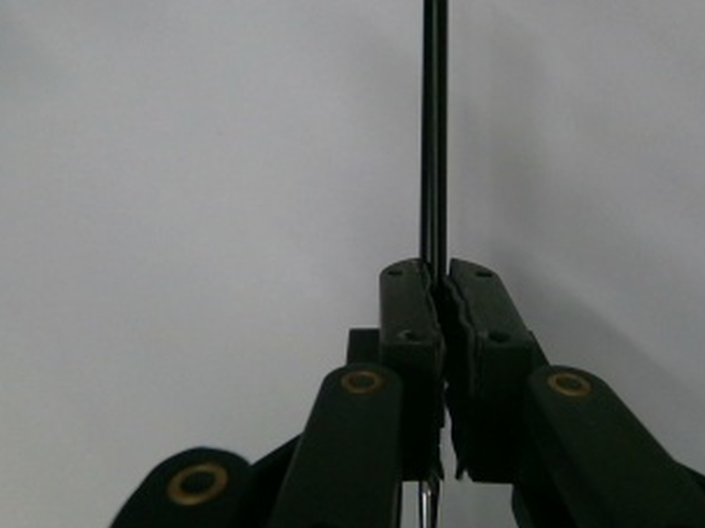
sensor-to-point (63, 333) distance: 16.1cm
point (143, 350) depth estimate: 15.3cm
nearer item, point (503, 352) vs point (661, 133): point (503, 352)
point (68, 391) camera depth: 15.6cm
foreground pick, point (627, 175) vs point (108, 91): point (627, 175)
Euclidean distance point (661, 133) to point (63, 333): 18.3cm
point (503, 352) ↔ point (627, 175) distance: 8.5cm
